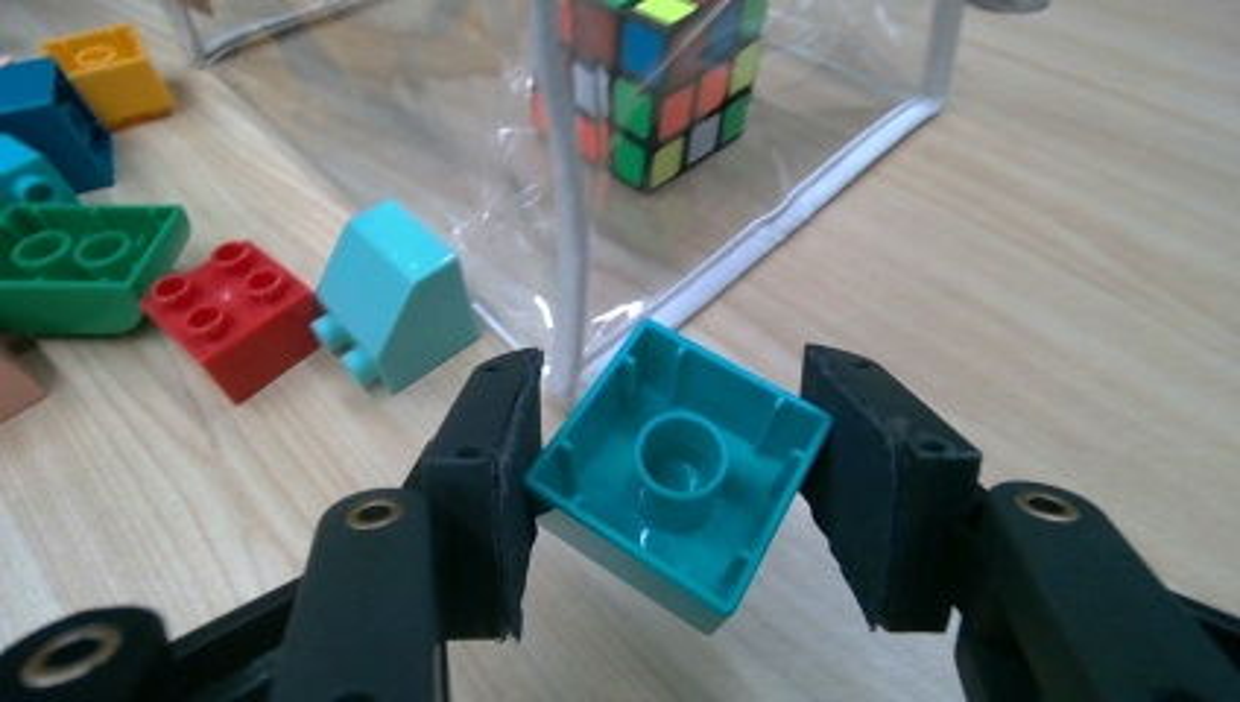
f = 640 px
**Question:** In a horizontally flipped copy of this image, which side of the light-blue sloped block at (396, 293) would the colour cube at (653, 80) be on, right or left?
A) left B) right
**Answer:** A

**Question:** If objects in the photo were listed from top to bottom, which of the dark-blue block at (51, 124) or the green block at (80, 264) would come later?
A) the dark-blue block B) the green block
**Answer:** B

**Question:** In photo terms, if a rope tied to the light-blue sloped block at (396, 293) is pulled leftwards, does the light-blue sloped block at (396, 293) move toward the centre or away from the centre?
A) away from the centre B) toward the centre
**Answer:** A

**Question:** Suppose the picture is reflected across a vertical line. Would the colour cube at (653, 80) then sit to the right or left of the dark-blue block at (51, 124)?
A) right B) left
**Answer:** B

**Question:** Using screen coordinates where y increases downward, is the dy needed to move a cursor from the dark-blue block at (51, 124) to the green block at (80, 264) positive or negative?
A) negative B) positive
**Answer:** B

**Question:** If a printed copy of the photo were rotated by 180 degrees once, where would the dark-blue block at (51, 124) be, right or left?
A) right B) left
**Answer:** A

